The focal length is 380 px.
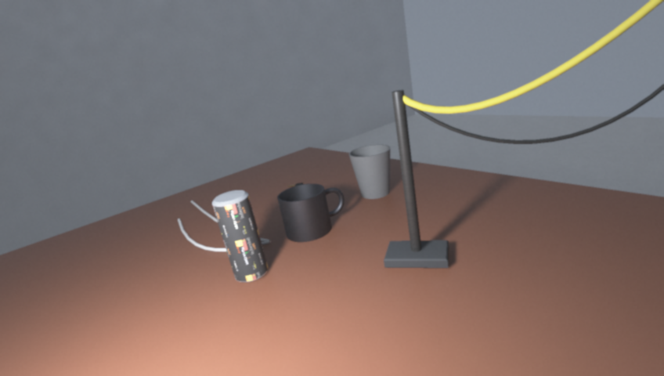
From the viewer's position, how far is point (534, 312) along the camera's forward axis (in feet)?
1.368

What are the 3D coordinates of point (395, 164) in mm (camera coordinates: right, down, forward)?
(164, -60, 993)

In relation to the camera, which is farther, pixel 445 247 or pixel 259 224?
pixel 259 224

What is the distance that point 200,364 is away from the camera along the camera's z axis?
433 millimetres

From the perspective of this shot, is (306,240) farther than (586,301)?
Yes

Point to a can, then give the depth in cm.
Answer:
[240,236], 55.0 cm

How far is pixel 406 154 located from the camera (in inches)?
19.64

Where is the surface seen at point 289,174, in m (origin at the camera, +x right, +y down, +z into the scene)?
(-0.121, -0.039, 1.086)

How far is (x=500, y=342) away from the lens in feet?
1.266

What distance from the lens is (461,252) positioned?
55.2 cm

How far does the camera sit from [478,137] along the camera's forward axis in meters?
0.469

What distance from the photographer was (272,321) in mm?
482

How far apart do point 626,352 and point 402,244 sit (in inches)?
11.32

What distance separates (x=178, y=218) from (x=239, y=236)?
40.4 cm

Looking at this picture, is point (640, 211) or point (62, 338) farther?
point (640, 211)

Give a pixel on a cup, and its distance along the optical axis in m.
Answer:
[372, 170], 0.771 m

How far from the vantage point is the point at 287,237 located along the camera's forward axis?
696 millimetres

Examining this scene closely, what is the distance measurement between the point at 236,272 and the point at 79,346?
220 mm

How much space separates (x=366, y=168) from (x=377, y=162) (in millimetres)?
25

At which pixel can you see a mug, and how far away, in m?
(308, 212), 0.654 m
